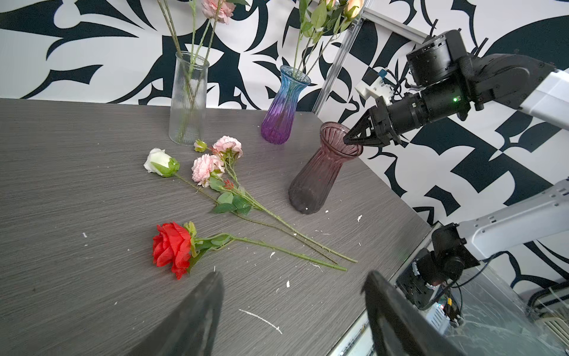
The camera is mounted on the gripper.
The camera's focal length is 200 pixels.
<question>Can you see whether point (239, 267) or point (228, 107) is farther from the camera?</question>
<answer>Point (228, 107)</answer>
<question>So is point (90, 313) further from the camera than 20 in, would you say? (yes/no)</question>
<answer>No</answer>
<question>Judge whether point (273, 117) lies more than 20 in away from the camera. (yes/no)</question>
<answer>Yes</answer>
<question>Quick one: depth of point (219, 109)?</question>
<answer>About 28.7 in</answer>
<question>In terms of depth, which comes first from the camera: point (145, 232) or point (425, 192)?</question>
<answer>Point (145, 232)</answer>
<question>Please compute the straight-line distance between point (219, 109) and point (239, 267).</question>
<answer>About 21.6 in</answer>
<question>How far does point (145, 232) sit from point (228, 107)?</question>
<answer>About 21.9 in</answer>
